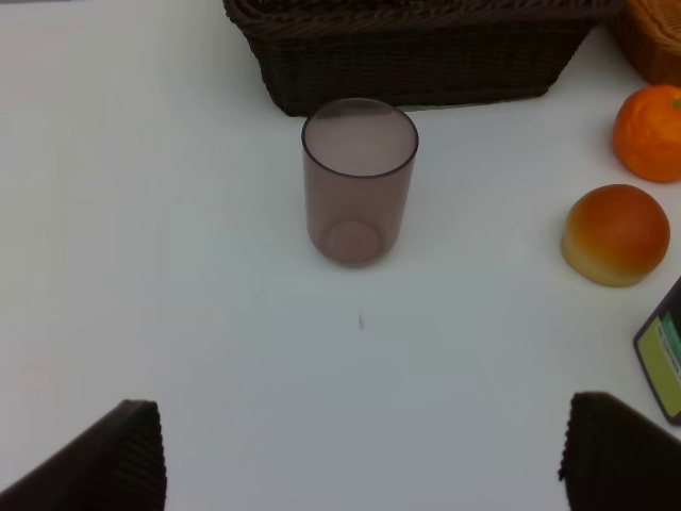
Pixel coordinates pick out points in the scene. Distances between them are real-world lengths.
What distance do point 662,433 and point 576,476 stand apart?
0.022m

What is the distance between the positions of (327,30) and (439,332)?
0.702 feet

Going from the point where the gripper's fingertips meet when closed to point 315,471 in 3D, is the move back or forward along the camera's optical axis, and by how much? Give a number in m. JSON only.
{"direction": "forward", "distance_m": 0.226}

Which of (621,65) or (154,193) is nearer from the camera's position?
(154,193)

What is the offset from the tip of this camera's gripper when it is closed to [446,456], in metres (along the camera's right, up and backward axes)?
(0.052, -0.078, -0.234)

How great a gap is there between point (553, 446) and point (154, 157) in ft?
1.120

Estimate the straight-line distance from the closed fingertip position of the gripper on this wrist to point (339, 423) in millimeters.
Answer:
251

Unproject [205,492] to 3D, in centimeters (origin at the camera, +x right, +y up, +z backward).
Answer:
(-7.3, -12.1, -34.0)

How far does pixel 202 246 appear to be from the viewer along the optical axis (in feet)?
1.446

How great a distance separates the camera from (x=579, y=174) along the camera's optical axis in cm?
49.9

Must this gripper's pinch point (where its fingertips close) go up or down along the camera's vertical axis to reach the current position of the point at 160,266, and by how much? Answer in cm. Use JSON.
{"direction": "up", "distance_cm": 2.6}

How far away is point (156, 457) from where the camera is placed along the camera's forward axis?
4.69 inches

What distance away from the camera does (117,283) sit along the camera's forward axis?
41.8cm

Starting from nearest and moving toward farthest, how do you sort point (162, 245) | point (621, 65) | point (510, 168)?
point (162, 245) → point (510, 168) → point (621, 65)

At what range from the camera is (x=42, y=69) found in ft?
1.780

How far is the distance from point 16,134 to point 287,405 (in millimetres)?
307

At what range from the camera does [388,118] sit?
1.274 feet

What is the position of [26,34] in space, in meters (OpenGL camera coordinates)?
(-0.280, 0.197, -0.569)

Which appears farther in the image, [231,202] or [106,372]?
[231,202]

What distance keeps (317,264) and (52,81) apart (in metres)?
0.284

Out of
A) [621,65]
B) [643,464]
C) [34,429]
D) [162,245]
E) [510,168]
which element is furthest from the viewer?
[621,65]

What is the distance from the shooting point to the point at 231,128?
0.512 m

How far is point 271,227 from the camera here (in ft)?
1.488

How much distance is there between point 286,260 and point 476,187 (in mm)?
157

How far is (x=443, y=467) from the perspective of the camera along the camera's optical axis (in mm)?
354

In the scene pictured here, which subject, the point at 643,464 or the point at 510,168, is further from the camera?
the point at 510,168

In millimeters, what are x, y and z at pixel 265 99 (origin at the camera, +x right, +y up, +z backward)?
(-67, 132, -534)
